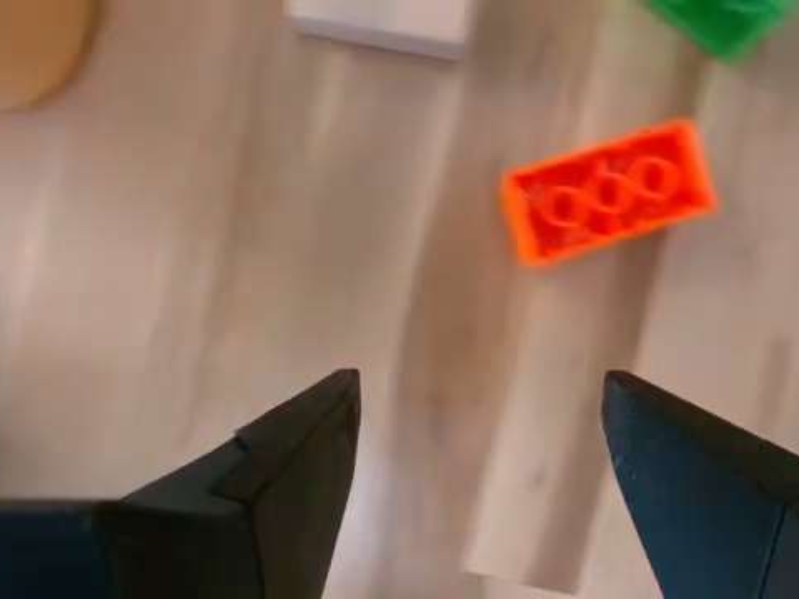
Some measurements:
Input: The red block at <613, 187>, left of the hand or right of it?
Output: Right.
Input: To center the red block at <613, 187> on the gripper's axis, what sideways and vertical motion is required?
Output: Right by 4.7 centimeters and up by 3.1 centimeters.
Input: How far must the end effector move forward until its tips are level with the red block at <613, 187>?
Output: 8.8 centimeters.
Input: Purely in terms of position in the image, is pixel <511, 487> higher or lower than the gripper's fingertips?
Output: Lower.
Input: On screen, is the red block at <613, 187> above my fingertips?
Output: Yes.
